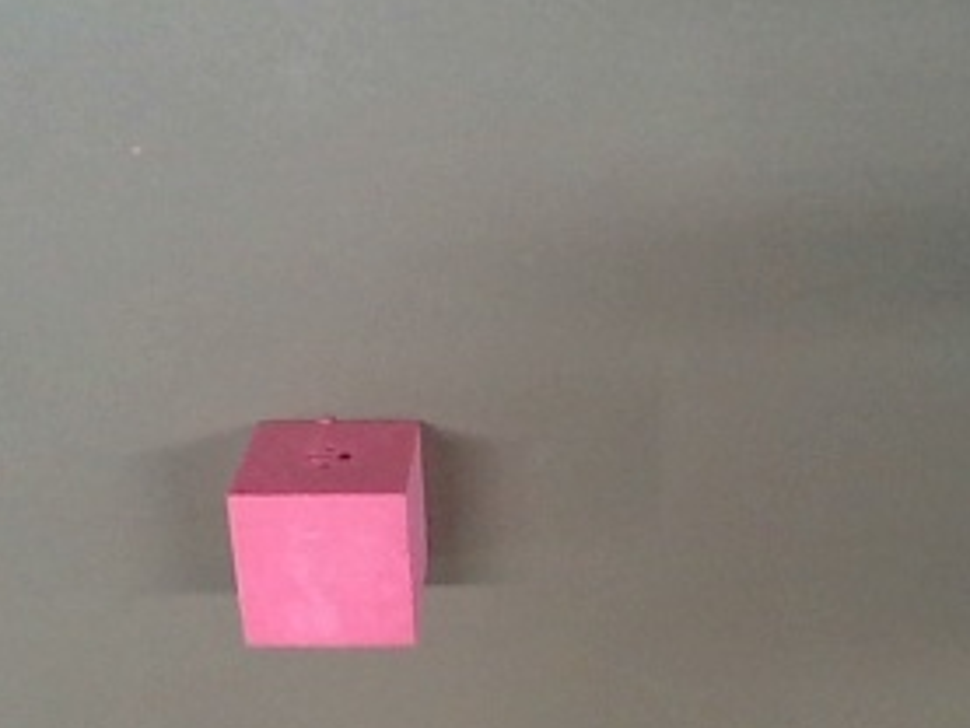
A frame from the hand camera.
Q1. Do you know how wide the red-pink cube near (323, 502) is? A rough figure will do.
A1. roughly 6 cm

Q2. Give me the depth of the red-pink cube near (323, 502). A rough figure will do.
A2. The red-pink cube near (323, 502) sits about 45 cm away.

